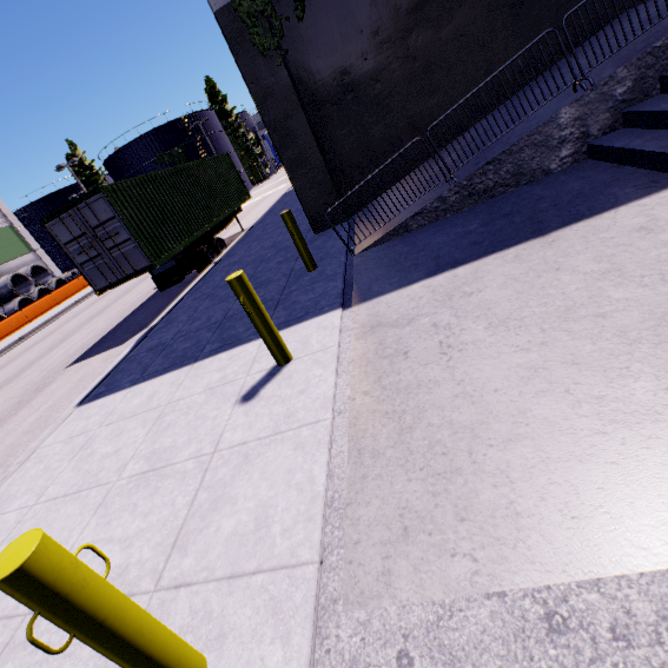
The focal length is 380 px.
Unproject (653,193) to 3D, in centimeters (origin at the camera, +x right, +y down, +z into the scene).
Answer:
(355, -155, 435)

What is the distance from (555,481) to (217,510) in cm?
235

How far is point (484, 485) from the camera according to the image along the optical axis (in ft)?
7.26

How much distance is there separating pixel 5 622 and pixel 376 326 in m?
4.17

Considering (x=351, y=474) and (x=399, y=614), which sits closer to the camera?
(x=399, y=614)

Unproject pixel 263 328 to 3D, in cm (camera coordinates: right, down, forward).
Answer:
(-81, -6, 425)

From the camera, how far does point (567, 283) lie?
11.8ft

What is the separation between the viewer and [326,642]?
184cm

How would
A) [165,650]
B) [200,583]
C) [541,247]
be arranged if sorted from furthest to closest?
1. [541,247]
2. [200,583]
3. [165,650]

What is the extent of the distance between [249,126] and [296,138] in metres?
76.0

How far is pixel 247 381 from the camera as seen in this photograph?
4547mm

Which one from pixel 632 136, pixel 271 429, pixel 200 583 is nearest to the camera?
pixel 200 583

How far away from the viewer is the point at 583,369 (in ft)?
8.69

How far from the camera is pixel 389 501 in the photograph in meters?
2.38

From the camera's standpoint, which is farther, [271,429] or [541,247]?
[541,247]

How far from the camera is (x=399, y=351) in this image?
378 cm

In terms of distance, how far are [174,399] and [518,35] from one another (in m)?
9.92

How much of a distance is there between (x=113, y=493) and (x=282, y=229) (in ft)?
35.8

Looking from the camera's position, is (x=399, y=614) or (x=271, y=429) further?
(x=271, y=429)

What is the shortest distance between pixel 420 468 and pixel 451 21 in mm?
9566

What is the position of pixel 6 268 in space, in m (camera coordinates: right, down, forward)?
(-31.61, -6.28, 35.76)

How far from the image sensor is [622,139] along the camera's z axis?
5541 mm

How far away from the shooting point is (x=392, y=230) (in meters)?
6.90
